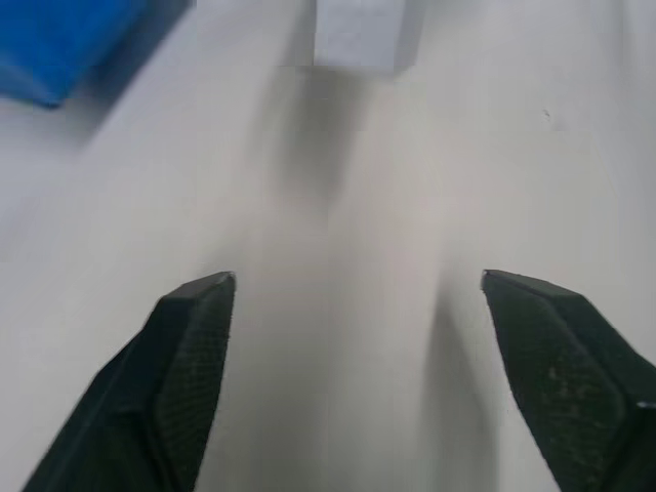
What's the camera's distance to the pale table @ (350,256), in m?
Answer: 0.131 m
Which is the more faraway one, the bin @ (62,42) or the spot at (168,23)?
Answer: The spot at (168,23)
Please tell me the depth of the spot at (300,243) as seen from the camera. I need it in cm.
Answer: 13.0 cm
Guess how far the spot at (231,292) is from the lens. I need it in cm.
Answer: 9.6 cm
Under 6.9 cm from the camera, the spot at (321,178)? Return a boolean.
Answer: False
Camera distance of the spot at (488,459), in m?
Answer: 0.108 m
